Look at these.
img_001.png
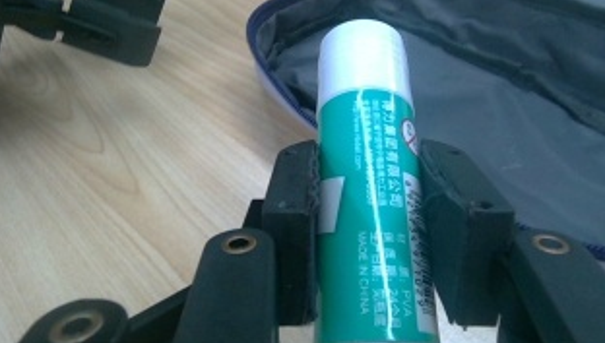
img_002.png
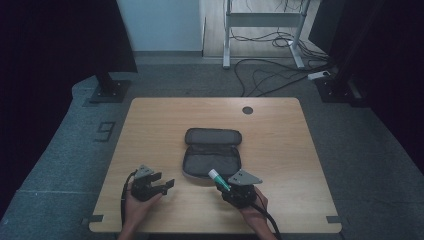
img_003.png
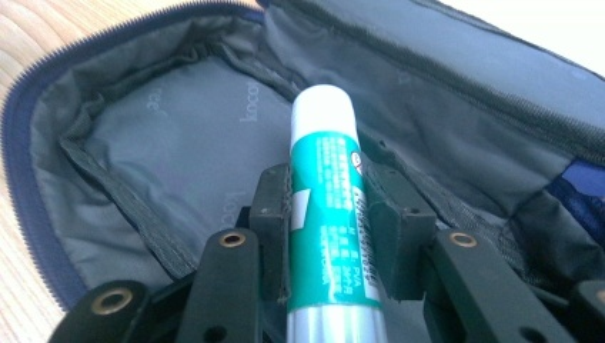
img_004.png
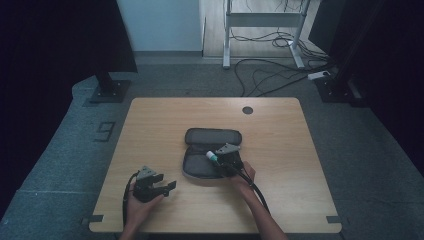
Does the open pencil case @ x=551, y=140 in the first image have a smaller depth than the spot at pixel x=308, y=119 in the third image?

Nope

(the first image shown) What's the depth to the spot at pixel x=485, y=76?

8.8 inches

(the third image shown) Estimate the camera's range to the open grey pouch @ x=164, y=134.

5.8 inches

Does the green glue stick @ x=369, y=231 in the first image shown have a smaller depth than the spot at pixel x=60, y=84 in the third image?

Yep

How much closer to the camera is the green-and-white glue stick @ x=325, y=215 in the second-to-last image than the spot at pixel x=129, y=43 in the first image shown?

4.9 inches

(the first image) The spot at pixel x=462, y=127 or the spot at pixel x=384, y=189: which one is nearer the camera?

The spot at pixel x=384, y=189

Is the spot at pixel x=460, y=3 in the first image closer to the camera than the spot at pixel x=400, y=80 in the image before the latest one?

Nope

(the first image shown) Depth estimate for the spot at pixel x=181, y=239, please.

7.6 inches

